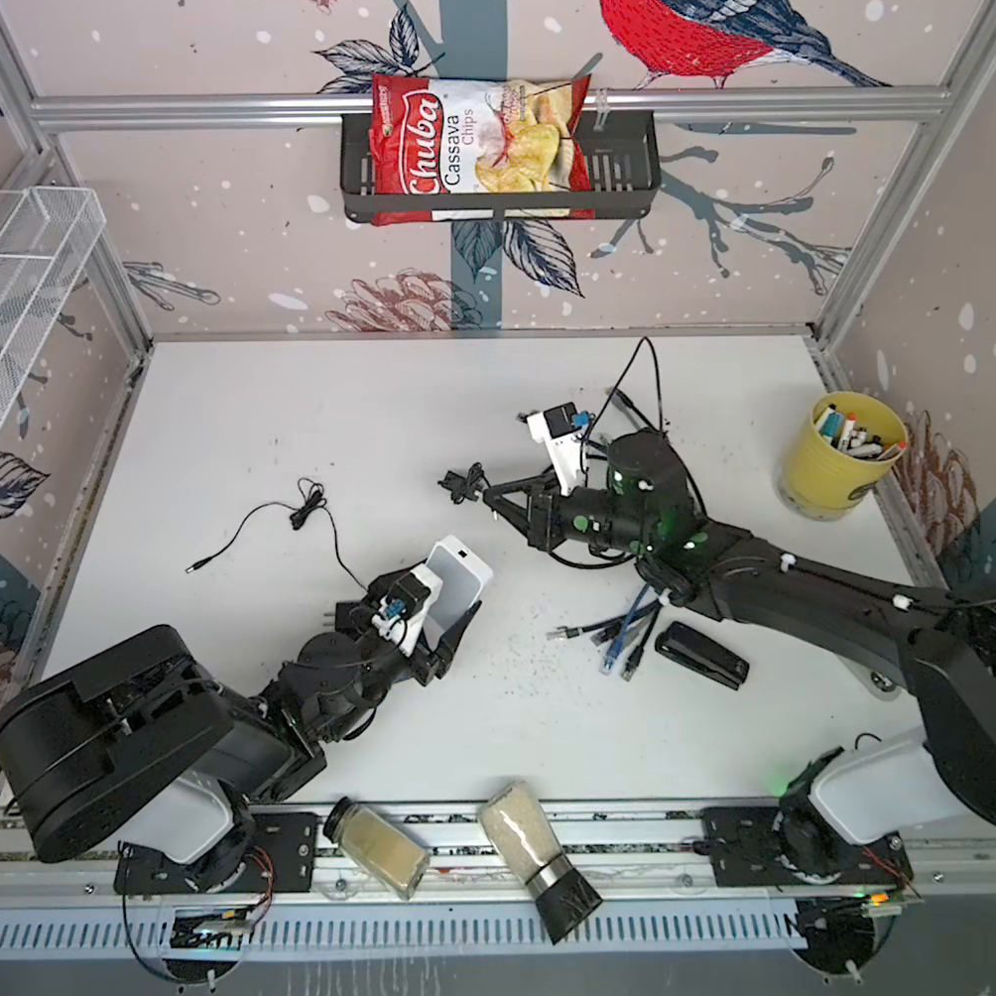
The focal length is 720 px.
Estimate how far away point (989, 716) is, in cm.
43.6
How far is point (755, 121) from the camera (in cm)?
102.0
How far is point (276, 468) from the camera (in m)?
1.076
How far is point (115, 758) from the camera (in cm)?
45.2
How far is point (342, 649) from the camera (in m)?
0.653
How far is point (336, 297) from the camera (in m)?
1.247
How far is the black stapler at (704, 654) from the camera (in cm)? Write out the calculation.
Edges: (660, 632), (747, 675)
Actual size ≈ 10.8 cm
Size in the image = √((747 − 660)² + (675 − 632)²) = 97 px
Distance = focal length × actual size / size in the image = 720 × 10.8 / 97 = 80.2 cm
